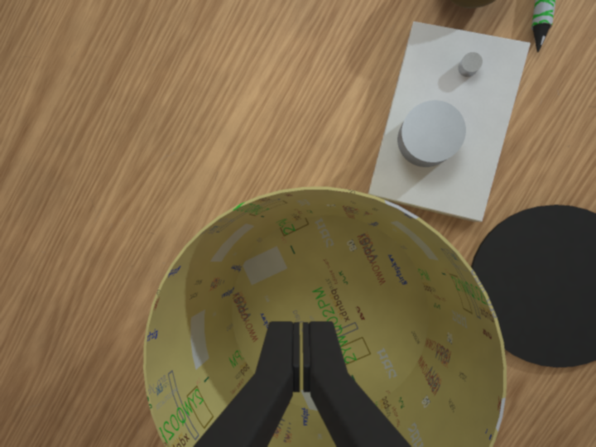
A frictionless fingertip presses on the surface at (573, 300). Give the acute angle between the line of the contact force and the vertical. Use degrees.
0
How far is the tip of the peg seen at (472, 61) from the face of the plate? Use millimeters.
8
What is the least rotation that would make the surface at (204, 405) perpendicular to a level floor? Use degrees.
4
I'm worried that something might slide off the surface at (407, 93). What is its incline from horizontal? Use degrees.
0
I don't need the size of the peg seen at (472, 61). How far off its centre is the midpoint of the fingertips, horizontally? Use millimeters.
149
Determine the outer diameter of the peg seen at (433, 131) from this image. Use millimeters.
33
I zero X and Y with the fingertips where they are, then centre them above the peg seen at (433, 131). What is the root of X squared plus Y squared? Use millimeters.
103
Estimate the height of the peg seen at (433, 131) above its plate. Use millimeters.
19
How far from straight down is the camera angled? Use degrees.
7
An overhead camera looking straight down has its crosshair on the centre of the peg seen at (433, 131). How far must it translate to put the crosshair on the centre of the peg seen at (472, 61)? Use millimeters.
46
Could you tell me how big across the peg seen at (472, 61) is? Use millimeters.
11
